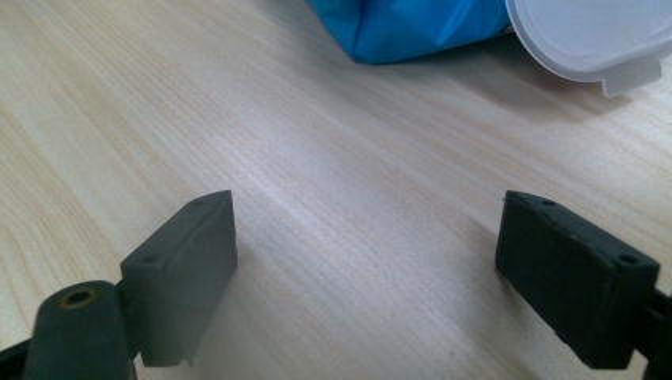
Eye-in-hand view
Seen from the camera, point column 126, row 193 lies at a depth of 4.5 inches.
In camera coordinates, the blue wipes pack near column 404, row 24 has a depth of 4.8 inches.
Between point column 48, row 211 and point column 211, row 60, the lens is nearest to point column 48, row 211.
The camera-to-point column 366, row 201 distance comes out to 4.4 inches.
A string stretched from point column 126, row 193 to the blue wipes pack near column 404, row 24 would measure 4.4 inches.
